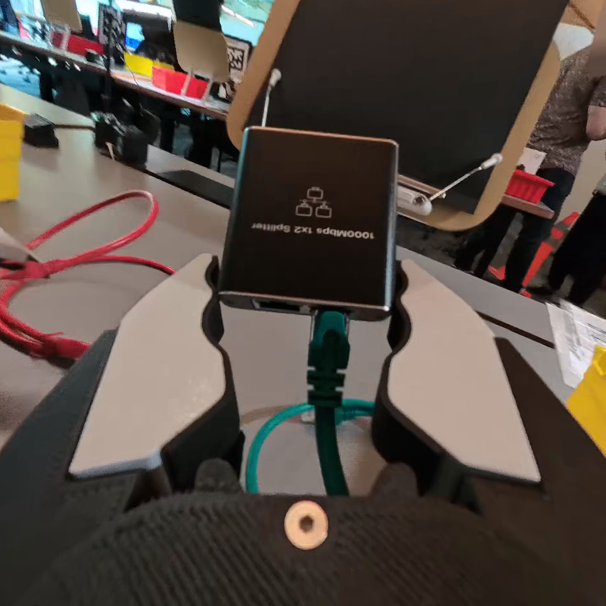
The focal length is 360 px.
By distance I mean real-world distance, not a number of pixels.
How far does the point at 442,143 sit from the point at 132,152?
0.567 meters

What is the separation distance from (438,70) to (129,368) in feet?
1.452

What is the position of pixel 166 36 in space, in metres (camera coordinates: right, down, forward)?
(-0.977, -1.938, 2.469)

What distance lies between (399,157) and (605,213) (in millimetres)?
2886

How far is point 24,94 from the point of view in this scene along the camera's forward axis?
910 millimetres

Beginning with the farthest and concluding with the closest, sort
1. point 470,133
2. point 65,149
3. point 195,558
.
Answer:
point 65,149
point 470,133
point 195,558

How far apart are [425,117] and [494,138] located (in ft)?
0.249

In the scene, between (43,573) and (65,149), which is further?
(65,149)

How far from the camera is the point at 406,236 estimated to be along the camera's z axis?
339.0 cm

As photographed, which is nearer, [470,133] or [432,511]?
[432,511]

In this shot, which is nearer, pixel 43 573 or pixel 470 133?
pixel 43 573

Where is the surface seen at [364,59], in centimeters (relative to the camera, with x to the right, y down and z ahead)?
(7.3, -28.3, 39.1)

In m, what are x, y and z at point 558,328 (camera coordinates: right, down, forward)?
(0.393, 0.037, 0.543)

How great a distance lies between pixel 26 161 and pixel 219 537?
68.5cm

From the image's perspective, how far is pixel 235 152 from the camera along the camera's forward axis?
197.1 cm

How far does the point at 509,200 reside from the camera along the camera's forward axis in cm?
150.3

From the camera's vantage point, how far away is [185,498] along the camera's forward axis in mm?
56

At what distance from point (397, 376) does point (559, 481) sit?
3.2 cm

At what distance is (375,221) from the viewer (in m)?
0.107

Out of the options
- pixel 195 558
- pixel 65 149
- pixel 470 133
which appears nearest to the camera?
pixel 195 558

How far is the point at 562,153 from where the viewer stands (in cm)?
195.7

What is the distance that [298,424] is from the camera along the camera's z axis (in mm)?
265

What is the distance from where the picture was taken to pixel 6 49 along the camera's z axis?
7.719 ft
